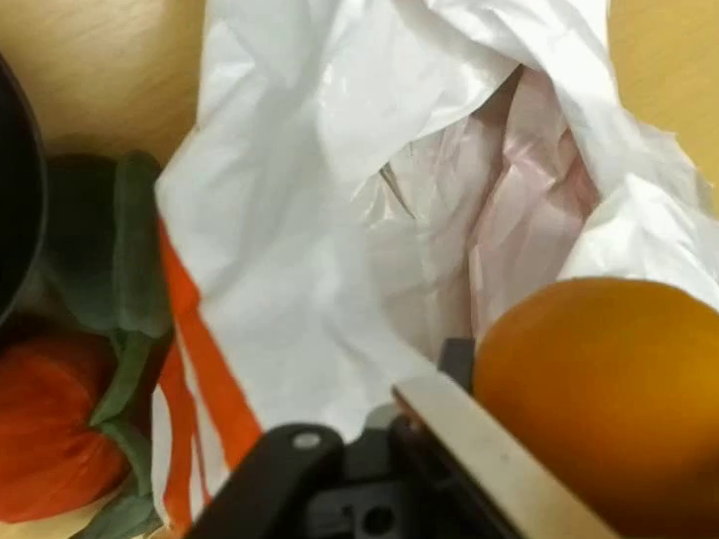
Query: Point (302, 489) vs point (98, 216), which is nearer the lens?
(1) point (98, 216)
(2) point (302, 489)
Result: 2
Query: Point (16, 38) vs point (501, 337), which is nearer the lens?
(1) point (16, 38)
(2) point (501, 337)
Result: 2
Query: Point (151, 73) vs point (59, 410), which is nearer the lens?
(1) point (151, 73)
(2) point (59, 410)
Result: 2
